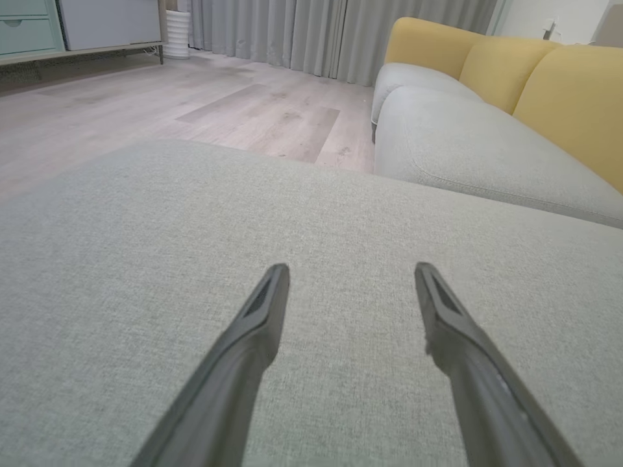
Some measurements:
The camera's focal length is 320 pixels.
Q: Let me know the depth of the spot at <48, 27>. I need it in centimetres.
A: 169
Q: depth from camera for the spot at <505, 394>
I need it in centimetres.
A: 6
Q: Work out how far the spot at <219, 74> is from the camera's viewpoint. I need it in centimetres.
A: 267
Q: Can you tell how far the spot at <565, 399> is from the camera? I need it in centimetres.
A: 17
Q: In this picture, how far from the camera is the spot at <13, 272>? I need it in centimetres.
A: 23
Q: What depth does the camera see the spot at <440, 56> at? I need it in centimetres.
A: 239
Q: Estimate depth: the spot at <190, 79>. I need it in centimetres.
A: 239
